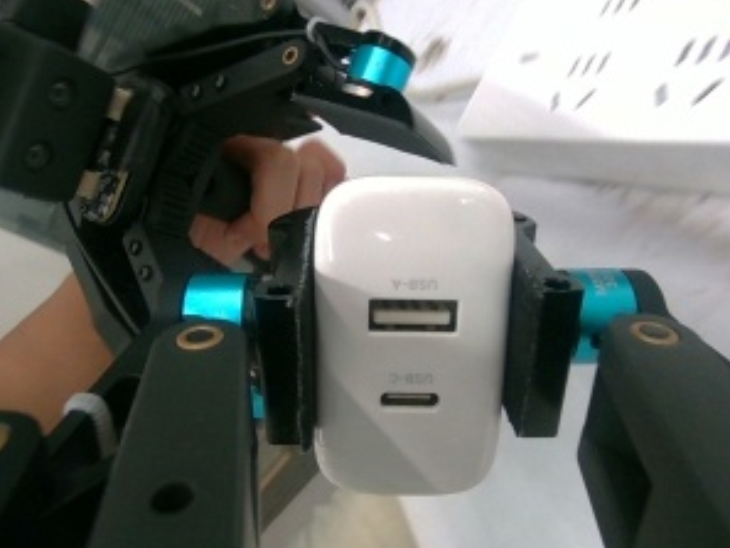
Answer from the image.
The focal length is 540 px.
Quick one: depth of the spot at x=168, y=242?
16.6cm
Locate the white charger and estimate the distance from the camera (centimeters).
x=414, y=328, 9.5cm
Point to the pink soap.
pink soap not found
